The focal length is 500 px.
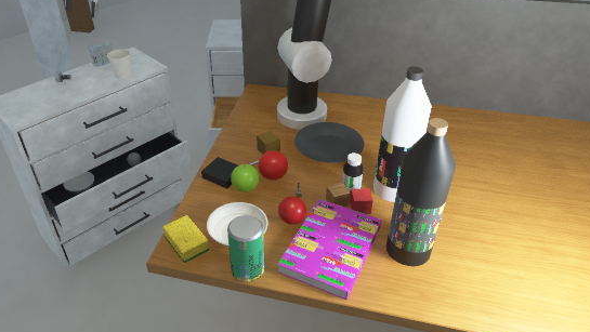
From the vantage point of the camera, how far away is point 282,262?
38.34 inches

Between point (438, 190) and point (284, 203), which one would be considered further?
point (284, 203)

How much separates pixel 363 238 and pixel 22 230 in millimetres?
1726

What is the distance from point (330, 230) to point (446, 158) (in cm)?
29.5

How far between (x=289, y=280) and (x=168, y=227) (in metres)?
0.28

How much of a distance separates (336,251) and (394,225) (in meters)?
0.12

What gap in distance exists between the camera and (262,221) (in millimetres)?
1064

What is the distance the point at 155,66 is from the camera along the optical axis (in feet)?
6.14

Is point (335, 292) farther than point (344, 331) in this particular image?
No

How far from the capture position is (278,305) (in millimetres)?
1866

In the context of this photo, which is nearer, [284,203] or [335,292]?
[335,292]

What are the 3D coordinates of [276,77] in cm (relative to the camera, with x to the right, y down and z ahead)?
(-5.8, -27.3, 152.6)

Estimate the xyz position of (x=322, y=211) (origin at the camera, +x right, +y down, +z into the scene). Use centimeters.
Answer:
(5.7, 9.8, 108.7)

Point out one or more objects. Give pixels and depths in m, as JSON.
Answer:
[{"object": "block", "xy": [267, 142], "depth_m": 1.247}, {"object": "box", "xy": [219, 172], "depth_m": 1.180}, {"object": "book", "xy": [330, 248], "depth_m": 1.007}]

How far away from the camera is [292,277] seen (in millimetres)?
975

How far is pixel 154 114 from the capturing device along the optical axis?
6.260 feet

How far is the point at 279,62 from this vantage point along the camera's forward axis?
4.894 ft

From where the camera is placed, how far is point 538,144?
1339 millimetres
